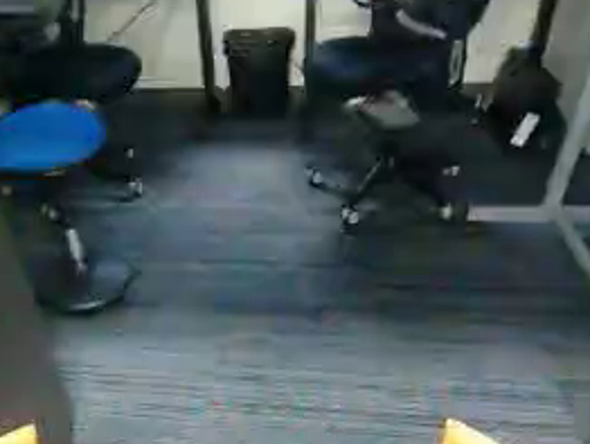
How far away from the viewer does the blue stool at (41, 138) sit?
A: 19cm
B: 139cm
C: 36cm
D: 71cm
B
Does the bin at (257, 68) sit beyond the 190cm mark from the camera?
A: No
B: Yes
B
quick q: the point at (77, 375) under 260cm from the cam?
A: No
B: Yes
B
For this image, is the point at (273, 131) less than 100cm away from the camera?
A: No
B: Yes
A
